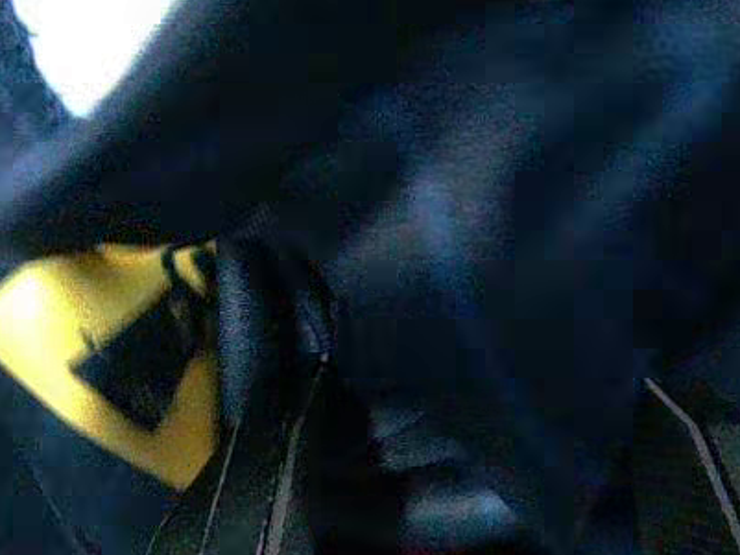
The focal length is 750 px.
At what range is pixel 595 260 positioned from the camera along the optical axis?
0.261 feet

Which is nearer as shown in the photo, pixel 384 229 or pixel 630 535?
pixel 384 229

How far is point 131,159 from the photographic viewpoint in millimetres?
67

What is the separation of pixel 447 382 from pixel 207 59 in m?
0.05

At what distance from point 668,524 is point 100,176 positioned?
7.2 cm

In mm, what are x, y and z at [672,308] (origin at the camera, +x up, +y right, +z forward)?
(-4, 36, 88)

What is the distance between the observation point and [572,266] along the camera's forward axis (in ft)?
0.26

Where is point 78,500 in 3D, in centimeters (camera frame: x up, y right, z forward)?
(-2.7, -3.5, 9.0)

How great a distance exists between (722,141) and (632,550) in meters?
0.06

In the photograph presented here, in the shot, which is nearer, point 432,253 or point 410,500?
point 432,253

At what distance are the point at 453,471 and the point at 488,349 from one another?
2.2cm

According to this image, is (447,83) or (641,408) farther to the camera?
(641,408)

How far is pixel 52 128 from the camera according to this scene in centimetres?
7.8

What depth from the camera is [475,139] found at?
0.07m

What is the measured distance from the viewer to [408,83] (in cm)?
7.1

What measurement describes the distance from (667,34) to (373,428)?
58 mm

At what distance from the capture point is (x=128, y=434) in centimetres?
8.6

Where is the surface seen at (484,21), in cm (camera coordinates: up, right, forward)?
(2.4, 1.1, 6.9)

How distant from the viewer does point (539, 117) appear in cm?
7.1

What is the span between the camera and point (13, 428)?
89 mm
